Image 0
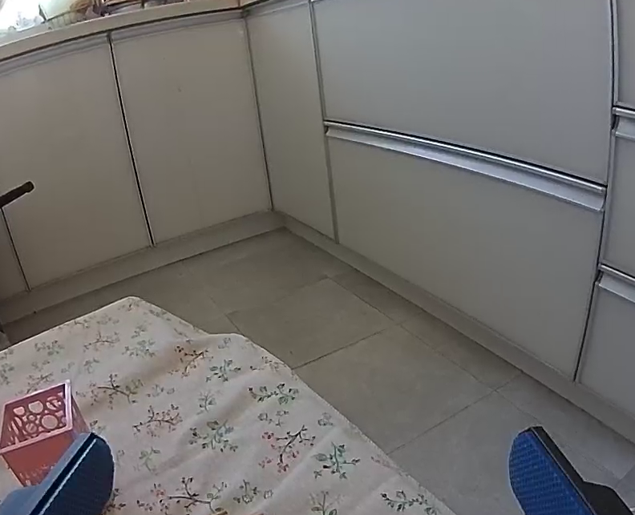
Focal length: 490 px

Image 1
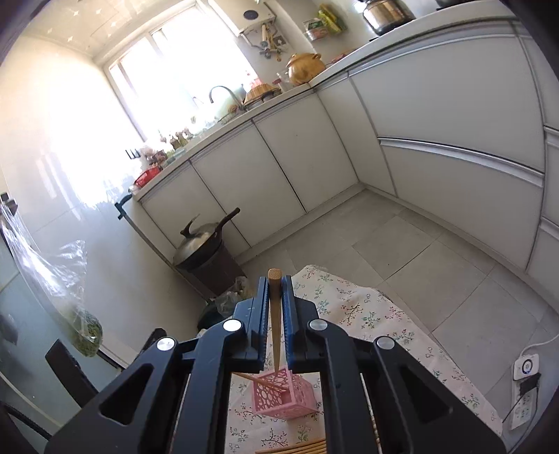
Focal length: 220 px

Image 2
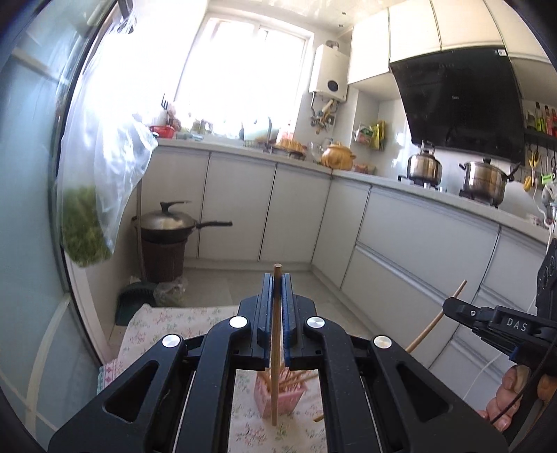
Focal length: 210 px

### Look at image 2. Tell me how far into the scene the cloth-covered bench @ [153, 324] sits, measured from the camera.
about 18.4 inches

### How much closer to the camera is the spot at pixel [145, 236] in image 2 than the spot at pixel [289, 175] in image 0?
22.8 inches

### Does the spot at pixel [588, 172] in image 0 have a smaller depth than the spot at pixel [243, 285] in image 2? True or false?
true

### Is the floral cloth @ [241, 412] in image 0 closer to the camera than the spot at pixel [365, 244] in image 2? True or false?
true

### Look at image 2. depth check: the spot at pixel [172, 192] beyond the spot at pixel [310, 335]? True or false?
true

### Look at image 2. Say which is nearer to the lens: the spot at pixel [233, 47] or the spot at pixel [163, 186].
the spot at pixel [163, 186]

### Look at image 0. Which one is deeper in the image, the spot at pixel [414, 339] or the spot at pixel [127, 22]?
the spot at pixel [127, 22]

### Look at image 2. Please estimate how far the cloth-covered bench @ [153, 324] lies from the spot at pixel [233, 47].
about 87.0 inches

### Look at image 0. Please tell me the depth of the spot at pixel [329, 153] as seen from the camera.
about 47.4 inches

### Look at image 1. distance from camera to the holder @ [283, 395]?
about 12.1 inches

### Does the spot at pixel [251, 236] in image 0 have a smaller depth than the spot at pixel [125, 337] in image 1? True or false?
false

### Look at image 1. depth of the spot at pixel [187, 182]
about 43.9 inches

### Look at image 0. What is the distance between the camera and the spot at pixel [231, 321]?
about 46.4 inches

